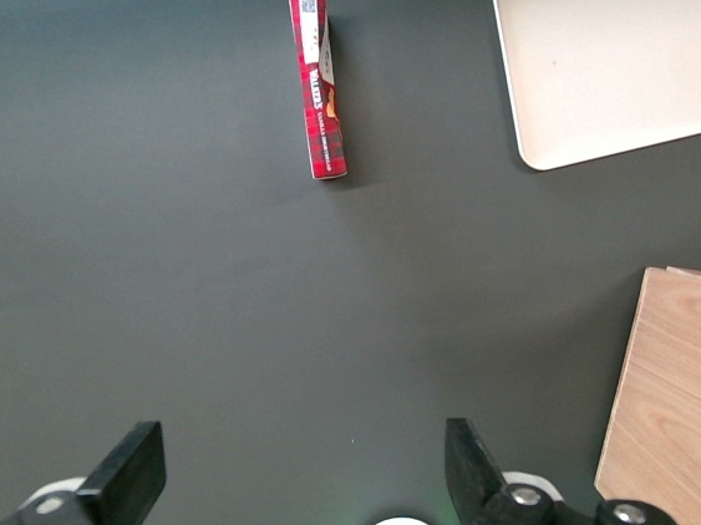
Prompt: Give the pixel coordinates of the tray.
Response: x=606, y=64

Prompt: Give a pixel on any box, and its distance along the optical axis in centimetres.
Response: x=318, y=83, 55.8 cm

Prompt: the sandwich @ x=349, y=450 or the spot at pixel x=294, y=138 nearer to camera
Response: This image doesn't seem to have a sandwich in it.

